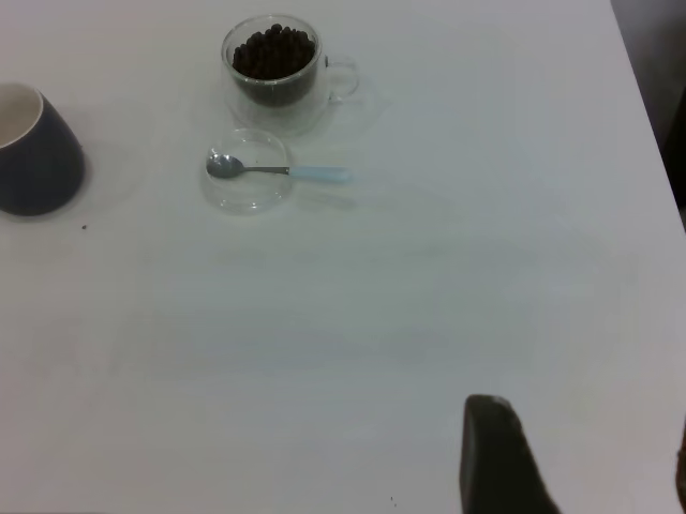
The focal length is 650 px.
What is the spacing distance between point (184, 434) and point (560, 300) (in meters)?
0.29

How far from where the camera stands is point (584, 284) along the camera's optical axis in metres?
0.51

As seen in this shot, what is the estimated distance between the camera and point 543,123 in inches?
23.22

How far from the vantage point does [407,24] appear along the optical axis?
66.4cm

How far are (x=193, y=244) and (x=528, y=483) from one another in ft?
1.56

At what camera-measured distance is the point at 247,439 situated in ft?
1.50

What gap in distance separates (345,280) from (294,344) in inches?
2.65

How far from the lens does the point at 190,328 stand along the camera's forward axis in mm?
504

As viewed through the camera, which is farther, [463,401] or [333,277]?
[333,277]

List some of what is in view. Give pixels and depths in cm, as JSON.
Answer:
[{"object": "cup", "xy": [33, 160], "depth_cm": 52.8}]

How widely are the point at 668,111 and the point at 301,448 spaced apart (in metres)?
0.86

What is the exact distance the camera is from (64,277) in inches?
20.92

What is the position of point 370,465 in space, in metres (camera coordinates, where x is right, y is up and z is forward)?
(0.023, -0.138, 0.446)

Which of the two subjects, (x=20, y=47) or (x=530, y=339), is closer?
(x=530, y=339)

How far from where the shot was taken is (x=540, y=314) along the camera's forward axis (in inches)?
19.53

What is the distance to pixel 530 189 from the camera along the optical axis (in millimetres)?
555

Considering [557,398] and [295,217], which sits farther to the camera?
[295,217]

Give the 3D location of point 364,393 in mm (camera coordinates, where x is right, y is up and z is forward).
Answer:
(20, -94, 471)
